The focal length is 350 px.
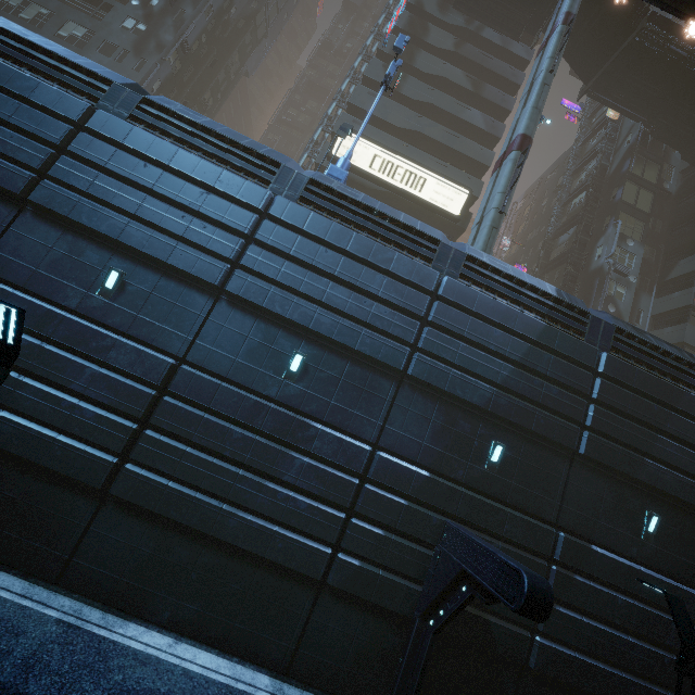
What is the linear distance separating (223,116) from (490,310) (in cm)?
7602

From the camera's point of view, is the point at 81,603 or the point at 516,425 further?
the point at 516,425

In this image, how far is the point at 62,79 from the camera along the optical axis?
1113cm

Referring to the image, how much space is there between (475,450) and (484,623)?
450 centimetres

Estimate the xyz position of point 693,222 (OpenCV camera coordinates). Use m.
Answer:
(28.04, -10.17, 28.17)

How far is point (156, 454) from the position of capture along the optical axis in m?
8.98

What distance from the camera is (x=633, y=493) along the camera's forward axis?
36.2ft

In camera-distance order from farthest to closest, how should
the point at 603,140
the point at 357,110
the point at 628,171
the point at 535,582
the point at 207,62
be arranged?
1. the point at 207,62
2. the point at 603,140
3. the point at 628,171
4. the point at 357,110
5. the point at 535,582

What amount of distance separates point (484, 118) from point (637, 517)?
29.2m

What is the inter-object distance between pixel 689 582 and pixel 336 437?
11.9 m

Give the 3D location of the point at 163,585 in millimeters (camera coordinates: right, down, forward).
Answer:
(-4560, 5905, 8609)

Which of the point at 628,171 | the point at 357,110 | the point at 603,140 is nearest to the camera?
the point at 357,110

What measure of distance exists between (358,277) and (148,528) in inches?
350

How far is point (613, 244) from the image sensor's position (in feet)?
87.6

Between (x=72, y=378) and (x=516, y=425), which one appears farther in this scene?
(x=516, y=425)

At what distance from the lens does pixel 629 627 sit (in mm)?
9953

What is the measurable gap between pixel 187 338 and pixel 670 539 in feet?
52.6

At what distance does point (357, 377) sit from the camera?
1042 centimetres

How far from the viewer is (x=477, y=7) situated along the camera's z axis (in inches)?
1088

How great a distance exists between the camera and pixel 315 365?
33.8ft

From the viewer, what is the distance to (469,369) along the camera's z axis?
10.8m

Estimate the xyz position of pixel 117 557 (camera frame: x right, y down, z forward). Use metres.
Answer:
(-5.67, 5.19, 8.59)

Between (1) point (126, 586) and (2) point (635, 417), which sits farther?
(2) point (635, 417)
